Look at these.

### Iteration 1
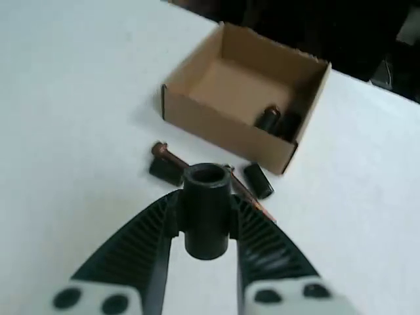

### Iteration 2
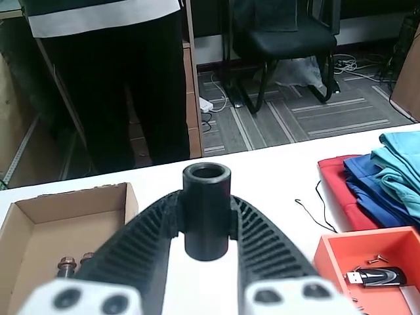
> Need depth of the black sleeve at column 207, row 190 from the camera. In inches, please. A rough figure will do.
5in
